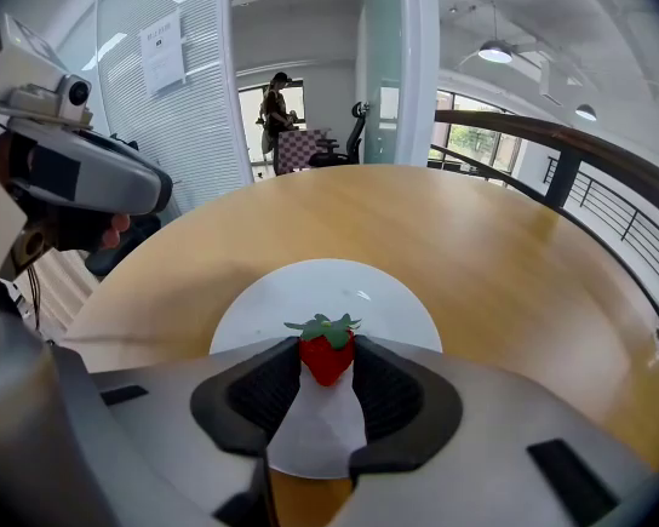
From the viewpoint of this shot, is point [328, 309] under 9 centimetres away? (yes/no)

no

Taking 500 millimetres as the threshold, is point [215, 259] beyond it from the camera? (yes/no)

no

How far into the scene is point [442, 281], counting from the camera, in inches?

6.3 inches

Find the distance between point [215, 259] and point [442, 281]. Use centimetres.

24.8 centimetres

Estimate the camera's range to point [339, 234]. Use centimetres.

22.5 centimetres

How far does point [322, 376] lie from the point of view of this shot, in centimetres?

10.8 centimetres

